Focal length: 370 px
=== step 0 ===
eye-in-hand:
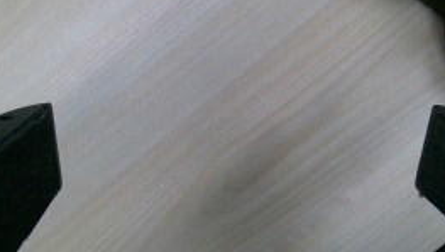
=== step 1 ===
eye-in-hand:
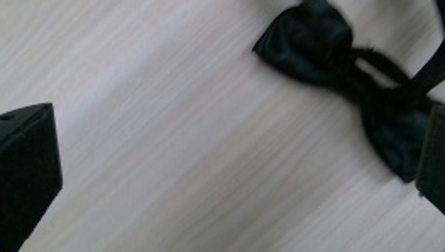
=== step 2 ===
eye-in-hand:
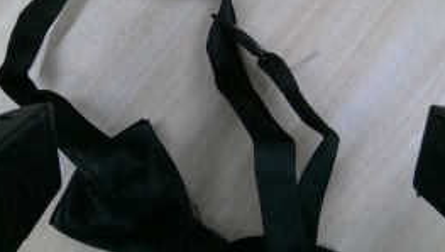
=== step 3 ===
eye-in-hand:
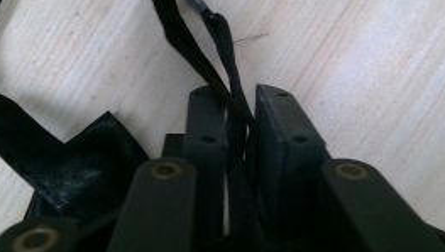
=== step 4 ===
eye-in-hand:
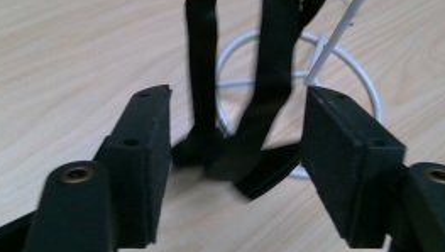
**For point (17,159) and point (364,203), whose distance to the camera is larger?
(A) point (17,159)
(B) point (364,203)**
A

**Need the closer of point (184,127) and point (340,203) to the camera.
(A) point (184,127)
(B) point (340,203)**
B

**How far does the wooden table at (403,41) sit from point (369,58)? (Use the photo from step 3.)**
12 mm.

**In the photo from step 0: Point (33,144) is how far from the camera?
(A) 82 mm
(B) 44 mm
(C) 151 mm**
A

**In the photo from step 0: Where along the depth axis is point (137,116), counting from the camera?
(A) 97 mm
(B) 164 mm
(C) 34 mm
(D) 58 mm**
B

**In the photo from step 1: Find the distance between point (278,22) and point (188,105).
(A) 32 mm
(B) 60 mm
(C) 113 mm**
B

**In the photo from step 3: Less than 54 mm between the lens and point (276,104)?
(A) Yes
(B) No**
B

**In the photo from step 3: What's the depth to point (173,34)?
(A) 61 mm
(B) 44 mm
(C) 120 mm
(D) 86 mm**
C

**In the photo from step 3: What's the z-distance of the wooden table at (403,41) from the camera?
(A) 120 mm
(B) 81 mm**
A

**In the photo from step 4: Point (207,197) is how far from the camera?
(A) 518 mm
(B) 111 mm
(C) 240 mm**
C

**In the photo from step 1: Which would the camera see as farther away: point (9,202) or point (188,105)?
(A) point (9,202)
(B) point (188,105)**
B

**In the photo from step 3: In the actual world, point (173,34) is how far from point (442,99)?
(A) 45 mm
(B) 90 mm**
B

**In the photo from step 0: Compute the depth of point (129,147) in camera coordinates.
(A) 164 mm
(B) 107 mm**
A

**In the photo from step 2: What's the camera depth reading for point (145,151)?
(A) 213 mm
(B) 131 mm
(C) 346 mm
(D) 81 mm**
B

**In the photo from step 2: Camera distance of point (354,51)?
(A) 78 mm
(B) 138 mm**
B

